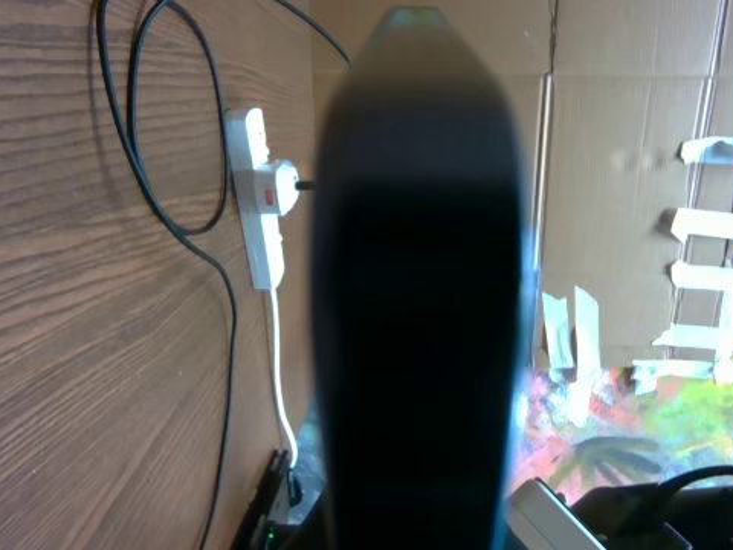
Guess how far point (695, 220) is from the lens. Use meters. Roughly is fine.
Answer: 0.94 m
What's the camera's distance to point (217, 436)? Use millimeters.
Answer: 501 mm
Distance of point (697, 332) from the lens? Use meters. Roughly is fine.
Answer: 1.02 m
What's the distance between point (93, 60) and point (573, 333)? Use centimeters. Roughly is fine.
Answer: 100 cm
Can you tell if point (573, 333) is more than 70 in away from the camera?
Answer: no
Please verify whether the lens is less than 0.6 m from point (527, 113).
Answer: no
